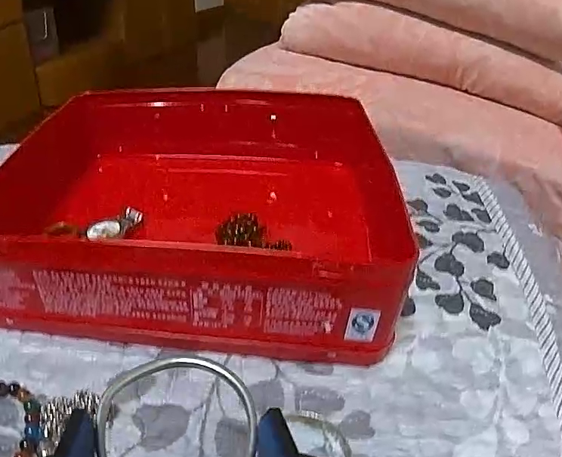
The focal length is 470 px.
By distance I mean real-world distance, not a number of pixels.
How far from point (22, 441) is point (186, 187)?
246 mm

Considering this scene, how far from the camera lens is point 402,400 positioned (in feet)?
0.720

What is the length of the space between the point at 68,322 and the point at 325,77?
730mm

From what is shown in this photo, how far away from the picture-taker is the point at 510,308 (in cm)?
28.3

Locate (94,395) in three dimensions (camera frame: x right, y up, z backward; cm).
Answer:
(-8.8, -7.9, -19.9)

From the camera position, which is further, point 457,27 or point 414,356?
point 457,27

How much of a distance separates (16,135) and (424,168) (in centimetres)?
164.8

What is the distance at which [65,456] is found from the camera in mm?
80

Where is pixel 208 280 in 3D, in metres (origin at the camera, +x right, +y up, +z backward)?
(-0.033, -0.023, -0.206)

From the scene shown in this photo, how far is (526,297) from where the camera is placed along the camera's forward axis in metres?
0.293

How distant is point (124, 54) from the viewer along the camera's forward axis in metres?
2.141

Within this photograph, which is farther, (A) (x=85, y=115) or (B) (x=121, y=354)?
(A) (x=85, y=115)

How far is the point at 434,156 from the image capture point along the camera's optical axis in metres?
0.718

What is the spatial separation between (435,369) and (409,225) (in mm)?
80

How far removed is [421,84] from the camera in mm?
863

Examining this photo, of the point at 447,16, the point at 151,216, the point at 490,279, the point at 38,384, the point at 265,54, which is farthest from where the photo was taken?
the point at 265,54

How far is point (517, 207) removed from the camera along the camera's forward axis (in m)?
0.397

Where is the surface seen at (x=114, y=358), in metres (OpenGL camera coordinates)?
(-0.086, -0.067, -0.225)

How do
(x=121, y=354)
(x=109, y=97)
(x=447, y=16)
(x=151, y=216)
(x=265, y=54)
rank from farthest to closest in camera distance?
(x=265, y=54), (x=447, y=16), (x=109, y=97), (x=151, y=216), (x=121, y=354)

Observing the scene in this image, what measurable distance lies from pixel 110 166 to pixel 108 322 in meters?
0.220

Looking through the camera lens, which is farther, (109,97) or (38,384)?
(109,97)

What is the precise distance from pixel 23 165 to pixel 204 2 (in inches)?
147.18

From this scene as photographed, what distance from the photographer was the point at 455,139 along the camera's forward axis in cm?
70.7
